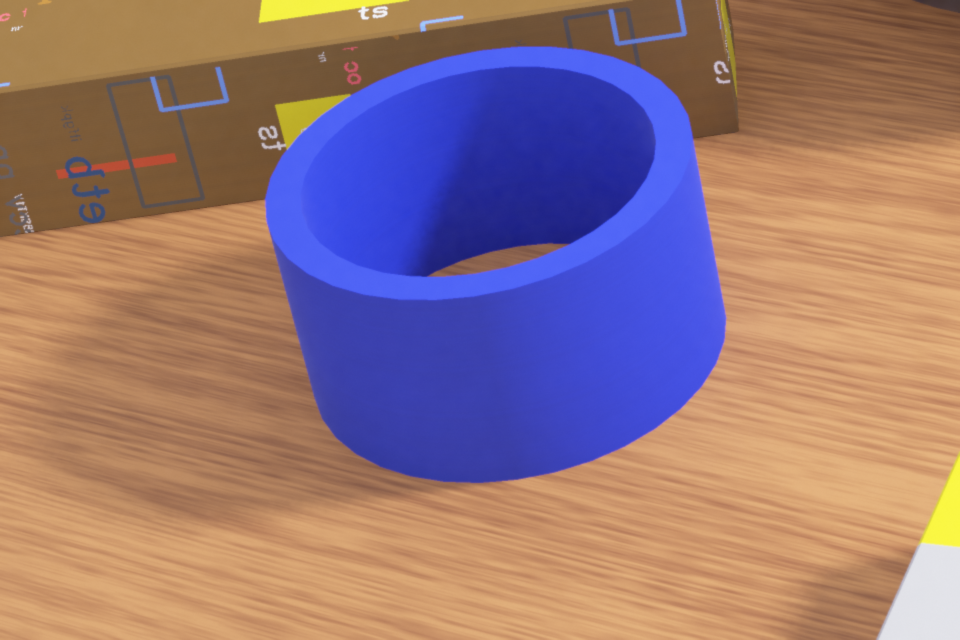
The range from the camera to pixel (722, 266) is 83 centimetres.
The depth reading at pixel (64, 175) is 89 centimetres.
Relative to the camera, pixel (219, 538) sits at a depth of 79 centimetres.
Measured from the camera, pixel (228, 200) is 89 centimetres away.
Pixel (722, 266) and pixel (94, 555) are 15 centimetres apart.
